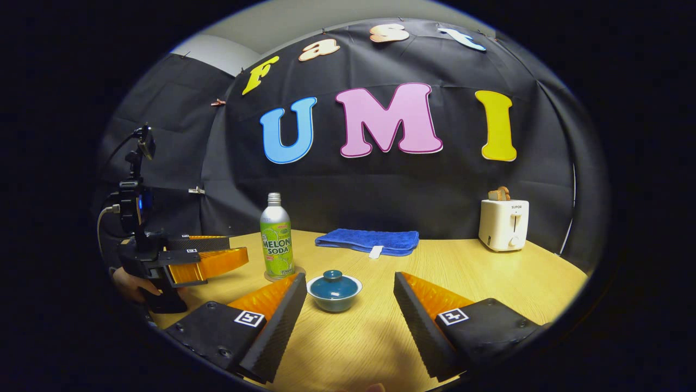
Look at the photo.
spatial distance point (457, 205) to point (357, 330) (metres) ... 0.551
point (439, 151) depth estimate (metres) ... 0.516
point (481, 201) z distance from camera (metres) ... 0.489
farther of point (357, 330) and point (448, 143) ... point (448, 143)
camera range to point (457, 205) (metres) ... 0.535
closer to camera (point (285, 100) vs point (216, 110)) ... point (285, 100)
